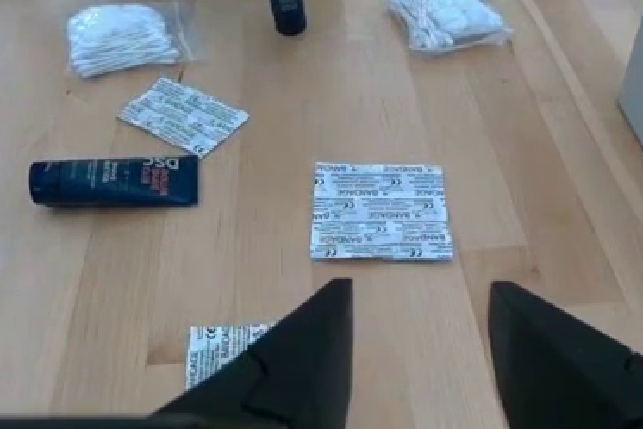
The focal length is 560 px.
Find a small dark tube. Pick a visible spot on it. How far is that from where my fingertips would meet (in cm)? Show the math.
Where the fingertips would meet: at (427, 308), depth ≈ 10.9 cm
Small dark tube: at (111, 181), depth ≈ 36.6 cm
Ahead = object depth − fingertip depth = 36.6 − 10.9 = 25.7 cm
Right of the fingertips ≈ -18.2 cm
Down from the fingertips ≈ -3.9 cm
Total distance = √(ahead² + right² + down²) = √(25.7² + (-18.2)² + (-3.9)²) = 31.7 cm
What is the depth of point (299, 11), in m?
0.487
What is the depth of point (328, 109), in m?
0.442
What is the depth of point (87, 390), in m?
0.296
